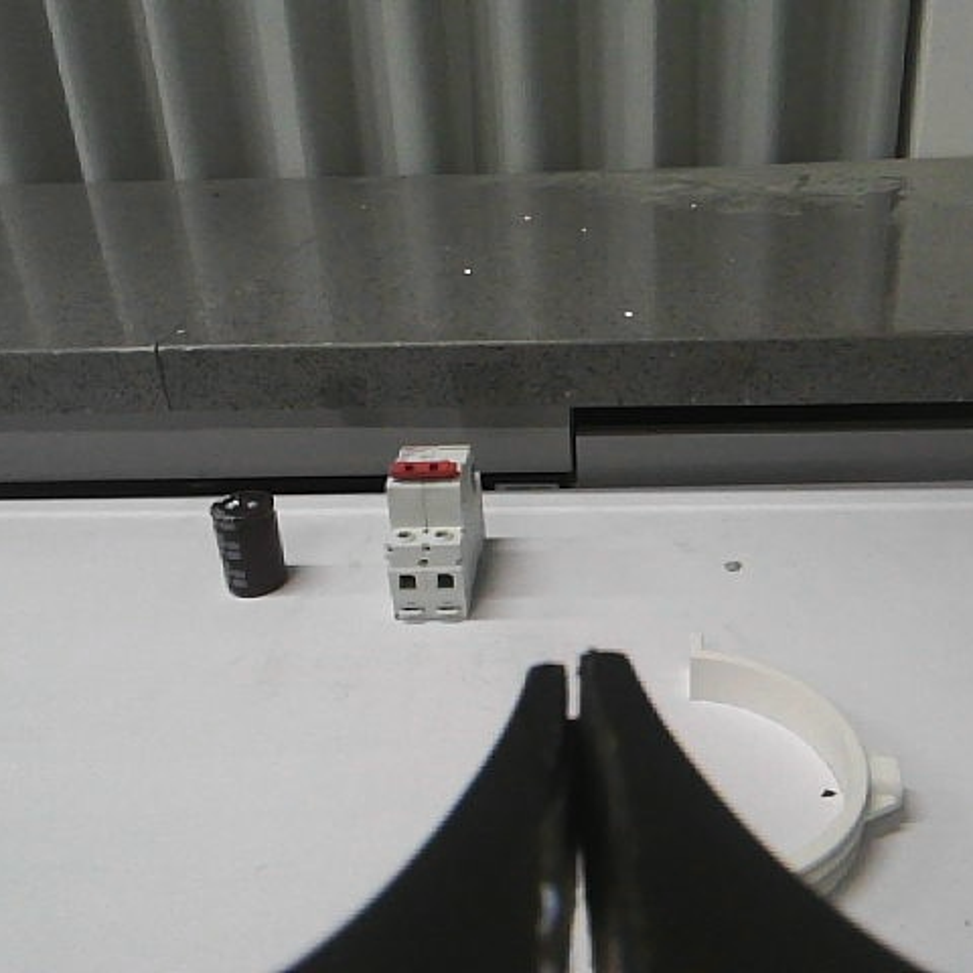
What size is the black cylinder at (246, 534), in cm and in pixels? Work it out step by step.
Real span: about 5.3 cm
Edge pixels: (239, 491), (258, 595)
Span in the image = sqrt((258 - 239)^2 + (595 - 491)^2) = 106 px
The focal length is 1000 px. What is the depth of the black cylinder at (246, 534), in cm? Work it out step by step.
Distance = focal length * real span / span in the image = 1000 * 5.3 / 106 = 50.0 cm
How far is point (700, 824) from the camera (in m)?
0.08
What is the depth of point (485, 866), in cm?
7.3
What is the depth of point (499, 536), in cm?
55.0
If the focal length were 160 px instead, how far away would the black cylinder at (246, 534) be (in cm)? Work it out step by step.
Distance = focal length * real span / span in the image = 160 * 5.3 / 106 = 8.0 cm
